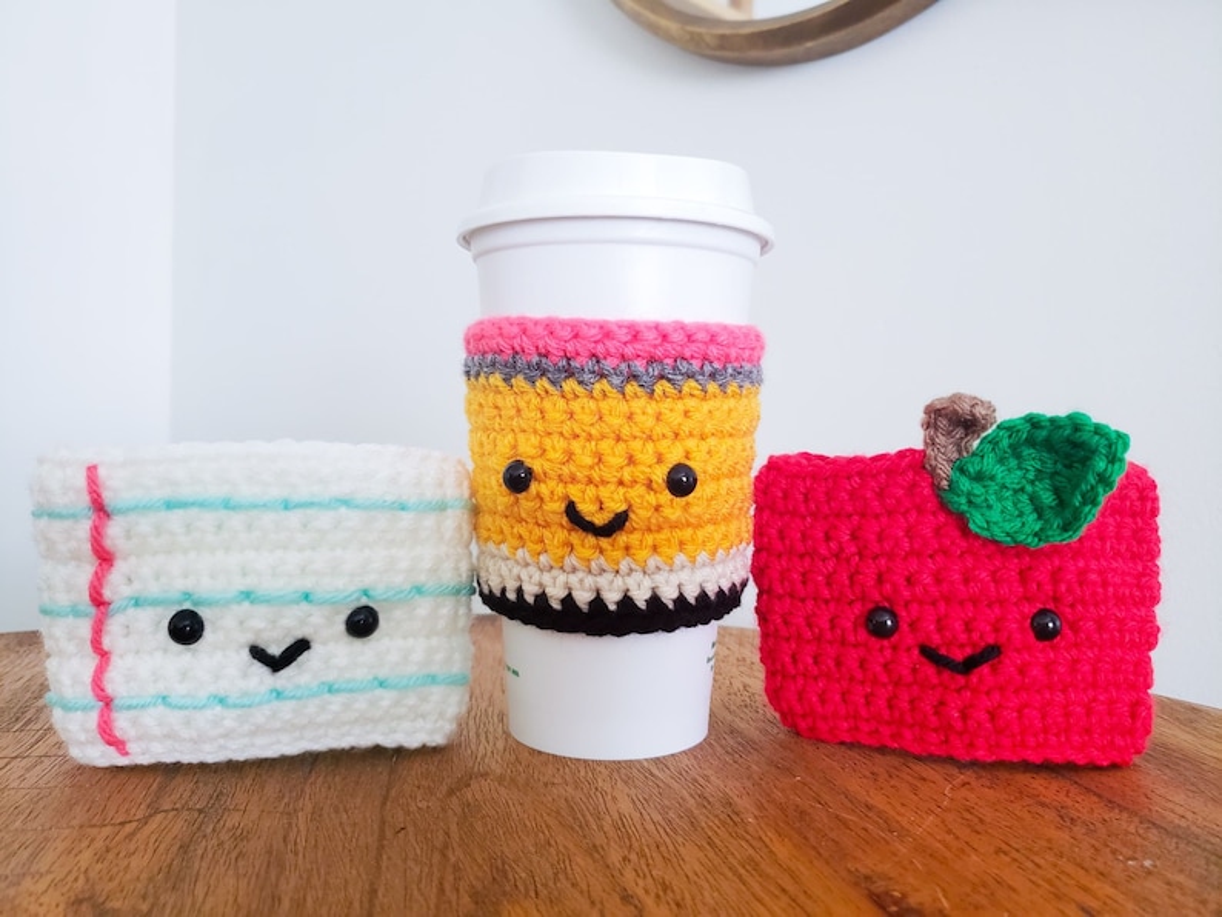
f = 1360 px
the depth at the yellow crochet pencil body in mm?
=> 383 millimeters
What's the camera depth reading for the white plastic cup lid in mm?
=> 380 millimeters
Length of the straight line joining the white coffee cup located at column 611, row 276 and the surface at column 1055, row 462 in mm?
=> 136 millimeters
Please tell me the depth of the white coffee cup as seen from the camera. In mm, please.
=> 386 millimeters
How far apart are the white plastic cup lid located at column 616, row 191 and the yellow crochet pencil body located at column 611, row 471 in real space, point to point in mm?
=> 78 millimeters
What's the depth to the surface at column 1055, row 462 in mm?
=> 386 millimeters
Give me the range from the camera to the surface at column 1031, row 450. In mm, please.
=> 388 millimeters
